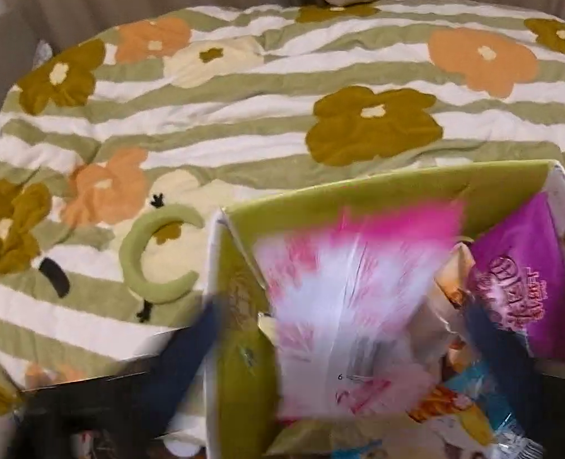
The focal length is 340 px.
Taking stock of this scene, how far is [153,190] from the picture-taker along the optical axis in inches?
25.10

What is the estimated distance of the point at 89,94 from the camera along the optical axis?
0.740 meters

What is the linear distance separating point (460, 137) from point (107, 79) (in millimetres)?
841

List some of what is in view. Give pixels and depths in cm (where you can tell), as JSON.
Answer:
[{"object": "blurred pink-and-white packet", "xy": [355, 308]}, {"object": "green box", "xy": [508, 188], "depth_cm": 20.4}]

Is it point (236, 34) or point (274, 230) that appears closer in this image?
point (274, 230)

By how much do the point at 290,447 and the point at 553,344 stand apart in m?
0.185

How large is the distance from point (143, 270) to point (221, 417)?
451 millimetres

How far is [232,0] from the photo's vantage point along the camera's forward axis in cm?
96.0

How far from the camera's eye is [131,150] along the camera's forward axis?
2.321 feet

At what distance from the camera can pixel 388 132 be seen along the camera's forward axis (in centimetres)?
56.4

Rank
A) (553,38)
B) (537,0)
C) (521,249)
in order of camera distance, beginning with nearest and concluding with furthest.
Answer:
(521,249) < (553,38) < (537,0)

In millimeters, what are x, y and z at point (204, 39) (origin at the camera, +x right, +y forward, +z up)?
(-232, 823, 506)

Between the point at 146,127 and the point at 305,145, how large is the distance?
0.378 metres

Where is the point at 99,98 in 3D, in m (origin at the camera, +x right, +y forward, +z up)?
(-0.485, 0.747, 0.318)

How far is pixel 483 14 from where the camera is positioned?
745 millimetres

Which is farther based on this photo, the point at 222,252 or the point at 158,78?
the point at 158,78

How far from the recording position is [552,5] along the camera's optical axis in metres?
0.764

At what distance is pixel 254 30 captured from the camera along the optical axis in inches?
32.73
